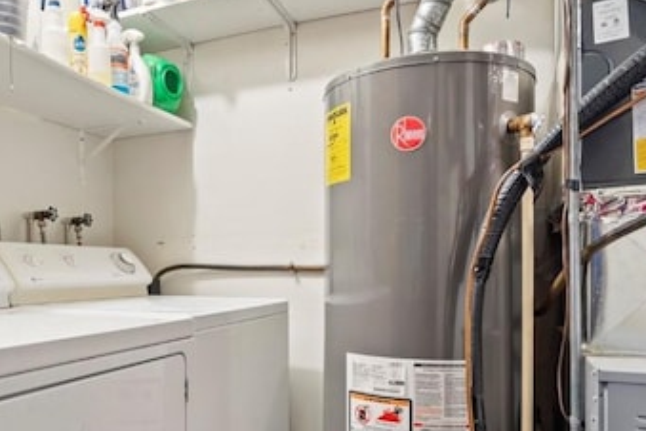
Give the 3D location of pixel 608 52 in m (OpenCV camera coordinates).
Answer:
(0.64, -0.36, 1.40)

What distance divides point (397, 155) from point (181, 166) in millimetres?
1198

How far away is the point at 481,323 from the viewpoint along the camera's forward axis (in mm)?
1299

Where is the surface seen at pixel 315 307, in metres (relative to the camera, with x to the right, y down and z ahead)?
(-0.04, 0.37, 2.08)

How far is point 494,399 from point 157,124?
5.25 feet

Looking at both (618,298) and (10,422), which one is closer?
(10,422)

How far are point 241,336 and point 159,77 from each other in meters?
1.17

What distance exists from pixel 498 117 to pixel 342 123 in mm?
385

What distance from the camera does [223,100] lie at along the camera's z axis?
228 cm

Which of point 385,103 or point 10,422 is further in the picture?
point 385,103

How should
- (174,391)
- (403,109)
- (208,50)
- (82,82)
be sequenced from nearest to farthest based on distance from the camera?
(174,391)
(403,109)
(82,82)
(208,50)

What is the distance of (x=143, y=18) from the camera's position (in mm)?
2107

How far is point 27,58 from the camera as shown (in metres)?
1.47

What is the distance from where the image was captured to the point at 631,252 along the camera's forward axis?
126cm

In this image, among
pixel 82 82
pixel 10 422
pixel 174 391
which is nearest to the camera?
pixel 10 422

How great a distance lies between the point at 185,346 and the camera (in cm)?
125

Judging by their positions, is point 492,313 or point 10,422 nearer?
point 10,422

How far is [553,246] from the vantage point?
171 cm

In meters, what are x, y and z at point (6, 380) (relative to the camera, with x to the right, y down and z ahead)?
(-0.49, 0.25, 0.75)

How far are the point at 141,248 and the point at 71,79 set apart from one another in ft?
2.94

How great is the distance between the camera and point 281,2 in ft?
6.77

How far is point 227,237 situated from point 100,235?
590mm

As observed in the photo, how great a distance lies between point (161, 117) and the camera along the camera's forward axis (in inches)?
81.5
